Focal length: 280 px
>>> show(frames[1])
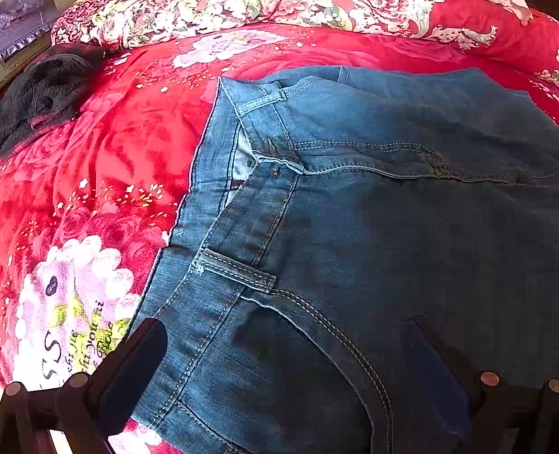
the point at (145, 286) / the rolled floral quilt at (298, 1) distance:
0.60 meters
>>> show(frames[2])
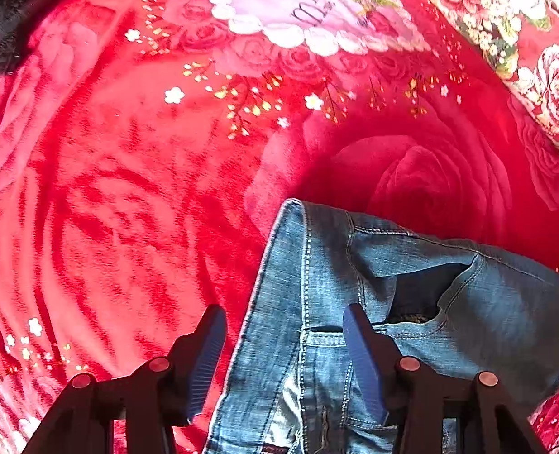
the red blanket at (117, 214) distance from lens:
0.16 meters
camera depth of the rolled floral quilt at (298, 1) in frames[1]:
0.44 meters
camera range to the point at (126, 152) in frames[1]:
0.28 meters
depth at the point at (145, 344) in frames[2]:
0.15 meters
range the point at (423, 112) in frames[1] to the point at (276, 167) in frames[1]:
0.16 meters
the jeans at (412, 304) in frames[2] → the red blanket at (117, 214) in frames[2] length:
0.21 meters
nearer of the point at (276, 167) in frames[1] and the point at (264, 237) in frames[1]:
The point at (264, 237) in frames[1]
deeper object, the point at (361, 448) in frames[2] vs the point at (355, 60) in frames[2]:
The point at (355, 60) in frames[2]
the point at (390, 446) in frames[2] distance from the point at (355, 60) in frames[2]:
0.32 meters
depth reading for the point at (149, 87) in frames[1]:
0.38 meters
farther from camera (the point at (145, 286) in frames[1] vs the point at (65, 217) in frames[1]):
The point at (65, 217) in frames[1]
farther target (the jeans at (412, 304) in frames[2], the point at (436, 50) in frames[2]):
The point at (436, 50) in frames[2]
